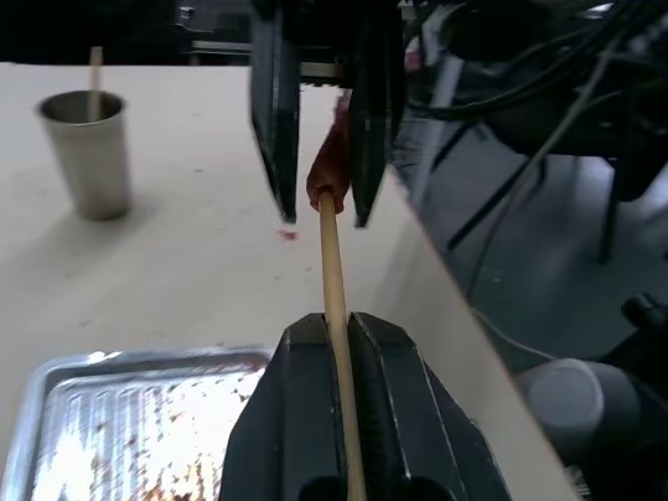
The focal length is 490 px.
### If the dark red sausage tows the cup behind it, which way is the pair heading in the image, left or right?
Right

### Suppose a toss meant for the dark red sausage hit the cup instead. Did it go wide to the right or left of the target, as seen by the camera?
Left

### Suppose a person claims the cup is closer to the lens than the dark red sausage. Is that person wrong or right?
Wrong

